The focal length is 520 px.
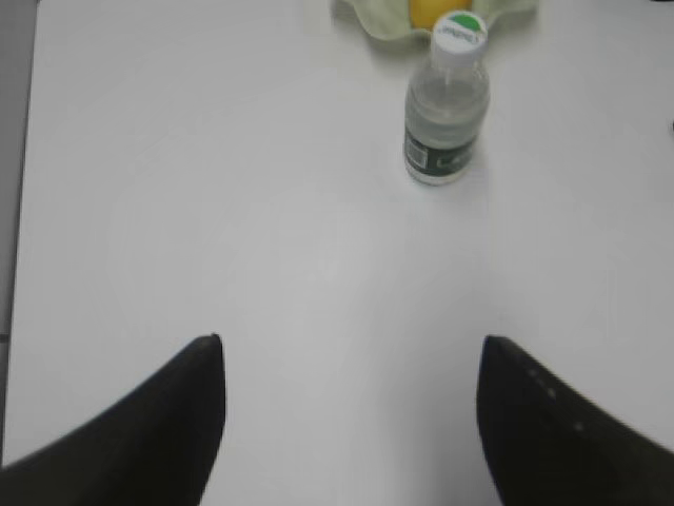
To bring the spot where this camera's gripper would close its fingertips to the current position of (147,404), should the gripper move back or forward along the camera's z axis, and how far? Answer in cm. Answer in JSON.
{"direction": "back", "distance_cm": 3.3}

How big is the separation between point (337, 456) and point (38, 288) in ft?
0.989

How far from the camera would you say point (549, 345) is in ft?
1.329

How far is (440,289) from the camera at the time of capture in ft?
1.402

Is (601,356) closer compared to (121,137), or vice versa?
(601,356)

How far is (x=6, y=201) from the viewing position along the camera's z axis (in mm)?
483

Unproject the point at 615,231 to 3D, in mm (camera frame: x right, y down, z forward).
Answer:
(227, -3, 426)

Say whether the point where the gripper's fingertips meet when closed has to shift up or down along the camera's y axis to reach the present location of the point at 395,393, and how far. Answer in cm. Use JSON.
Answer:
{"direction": "down", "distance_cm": 8.9}

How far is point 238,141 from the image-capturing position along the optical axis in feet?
1.607

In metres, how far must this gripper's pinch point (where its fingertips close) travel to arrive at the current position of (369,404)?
0.303

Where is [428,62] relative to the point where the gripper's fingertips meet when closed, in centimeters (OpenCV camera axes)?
(5.7, -14.8, 22.1)

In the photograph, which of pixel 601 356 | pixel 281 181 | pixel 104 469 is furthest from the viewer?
pixel 281 181

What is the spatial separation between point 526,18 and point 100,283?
461mm

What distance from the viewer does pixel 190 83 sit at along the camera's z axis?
0.516 metres

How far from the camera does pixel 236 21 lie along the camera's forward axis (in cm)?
53.2

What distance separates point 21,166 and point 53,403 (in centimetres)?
23.2

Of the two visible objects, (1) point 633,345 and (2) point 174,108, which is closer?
(1) point 633,345

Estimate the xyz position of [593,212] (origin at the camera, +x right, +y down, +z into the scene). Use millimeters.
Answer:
(212, -18, 432)

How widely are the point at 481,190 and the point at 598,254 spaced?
0.346ft

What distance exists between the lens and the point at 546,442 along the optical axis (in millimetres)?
84

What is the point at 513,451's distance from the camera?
0.098 metres

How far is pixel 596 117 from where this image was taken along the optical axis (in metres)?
0.457

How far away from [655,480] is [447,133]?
0.318 m

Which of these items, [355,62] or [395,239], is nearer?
[395,239]

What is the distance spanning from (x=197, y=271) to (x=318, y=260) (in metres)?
0.107

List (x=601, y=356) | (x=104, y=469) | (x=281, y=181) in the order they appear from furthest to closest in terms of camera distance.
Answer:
(x=281, y=181), (x=601, y=356), (x=104, y=469)

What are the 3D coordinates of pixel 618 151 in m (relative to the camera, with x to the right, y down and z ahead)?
(0.240, -0.071, 0.445)
